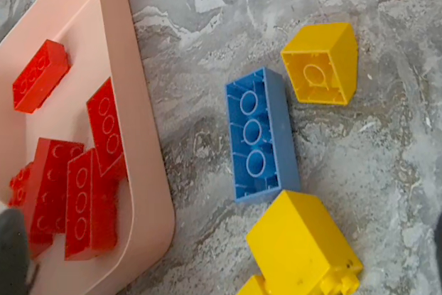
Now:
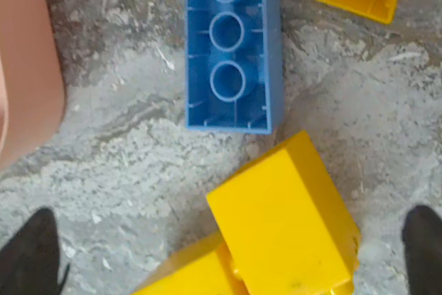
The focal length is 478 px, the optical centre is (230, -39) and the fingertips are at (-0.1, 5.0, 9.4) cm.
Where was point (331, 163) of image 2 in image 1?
[336, 216]
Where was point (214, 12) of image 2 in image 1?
[244, 122]
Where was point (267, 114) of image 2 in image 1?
[278, 177]
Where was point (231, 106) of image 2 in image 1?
[259, 179]
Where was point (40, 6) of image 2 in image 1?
[157, 155]
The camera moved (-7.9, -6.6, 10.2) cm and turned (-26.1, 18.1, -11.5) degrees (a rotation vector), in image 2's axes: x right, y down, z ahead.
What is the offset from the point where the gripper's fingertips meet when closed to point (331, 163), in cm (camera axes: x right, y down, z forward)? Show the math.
Same point in image 1: (336, 216)
Lens distortion: small
Without the rotation = (336, 216) rotated by (26.1, -18.1, 11.5) degrees = (152, -24)
Parallax in y = -24 - 163 = -187 px
Pixels from centre = -24 - (-39) = 15 px
Depth = (focal length * move down - pixels from centre * move ahead) / parallax = (478 * (-6.6) - 15 * 10.2) / (-187) = (-3154.8 - 153) / (-187) = -3307.8 / (-187) = 17.7 cm
Right of the camera ~ 3.8 cm
Down from the camera ~ 7.0 cm
From the fingertips = (right, down, depth) - fingertips = (3.8, 7.0, 17.7) - (-0.1, 5.0, 9.4) = (3.9, 2.0, 8.3) cm
Between the fingers? no
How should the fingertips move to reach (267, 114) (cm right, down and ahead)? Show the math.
Same point in image 1: (278, 177)
Lens distortion: small
Without the rotation = (278, 177) rotated by (26.1, -18.1, 11.5) degrees = (106, -62)
Parallax in y = -62 - 114 = -176 px
Pixels from centre = -62 - (-39) = -23 px
Depth = (focal length * move down - pixels from centre * move ahead) / parallax = (478 * (-6.6) - (-23) * 10.2) / (-176) = (-3154.8 - (-234.6)) / (-176) = -2920.2 / (-176) = 16.6 cm
Right of the camera ~ 1.3 cm
Down from the camera ~ 5.0 cm
From the fingertips = (right, down, depth) - fingertips = (1.3, 5.0, 16.6) - (-0.1, 5.0, 9.4) = (1.4, 0.0, 7.2) cm
Between the fingers? no
